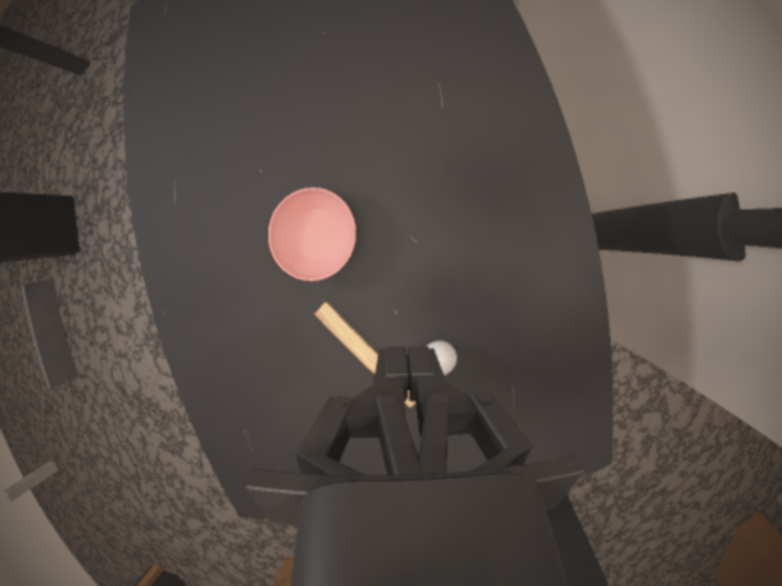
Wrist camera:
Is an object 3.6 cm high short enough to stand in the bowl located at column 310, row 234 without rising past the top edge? No.
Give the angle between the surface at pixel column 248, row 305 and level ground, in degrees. 0
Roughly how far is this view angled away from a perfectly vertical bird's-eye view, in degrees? 10
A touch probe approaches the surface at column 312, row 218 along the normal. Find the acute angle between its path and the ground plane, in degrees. 89
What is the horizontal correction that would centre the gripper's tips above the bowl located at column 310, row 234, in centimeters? 12.1
